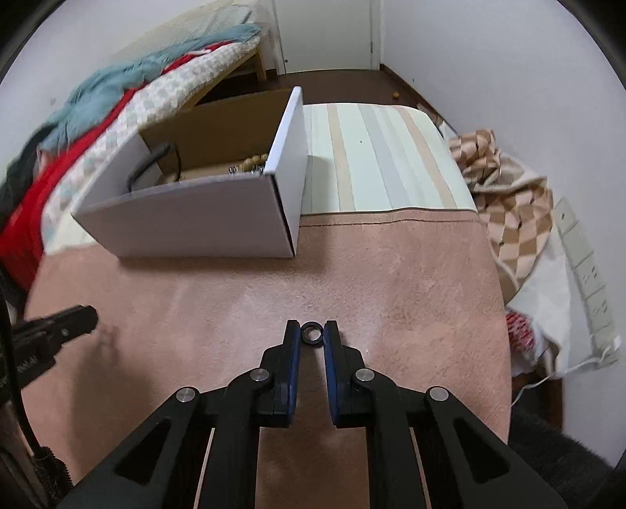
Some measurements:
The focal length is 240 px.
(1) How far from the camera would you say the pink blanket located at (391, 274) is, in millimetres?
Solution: around 147 mm
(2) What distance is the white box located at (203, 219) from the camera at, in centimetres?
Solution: around 12.6 cm
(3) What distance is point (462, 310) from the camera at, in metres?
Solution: around 0.129 m
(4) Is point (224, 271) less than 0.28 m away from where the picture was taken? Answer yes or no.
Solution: yes
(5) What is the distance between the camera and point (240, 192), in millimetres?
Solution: around 108 mm
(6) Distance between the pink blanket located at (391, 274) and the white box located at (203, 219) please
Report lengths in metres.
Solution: around 0.118 m
